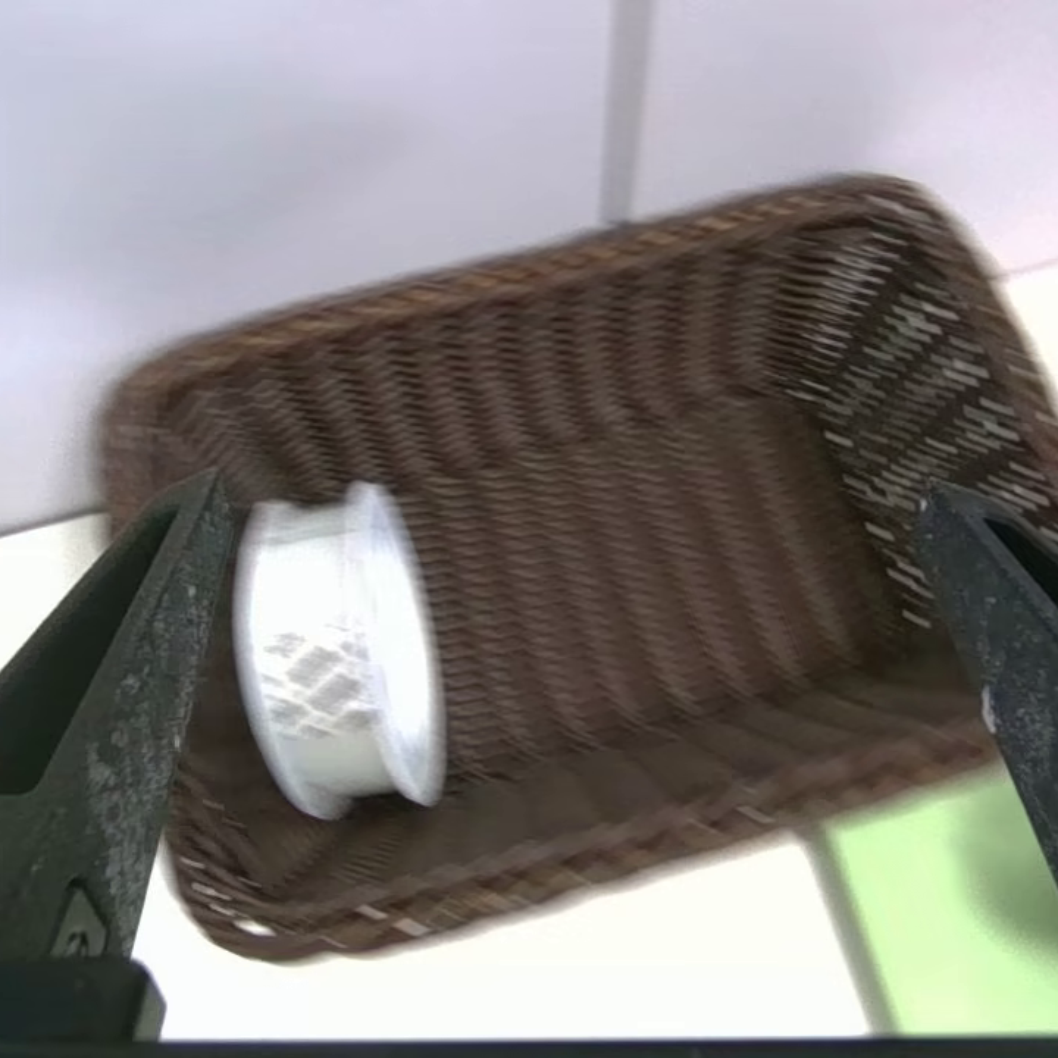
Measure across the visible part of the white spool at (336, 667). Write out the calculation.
Real span ~ 8.9 cm
Endpoints: (308, 509), (360, 795)
Apparent span = sqrt((360 - 308)**2 + (795 - 509)**2) = 291 px
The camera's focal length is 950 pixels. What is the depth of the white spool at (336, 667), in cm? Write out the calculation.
Distance = focal length * real span / apparent span = 950 * 8.9 / 291 = 29.1 cm
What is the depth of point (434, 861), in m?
0.27
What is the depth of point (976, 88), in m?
0.30
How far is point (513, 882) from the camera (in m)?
0.26
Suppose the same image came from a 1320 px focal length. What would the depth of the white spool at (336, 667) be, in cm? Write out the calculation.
Distance = focal length * real span / apparent span = 1320 * 8.9 / 291 = 40.4 cm
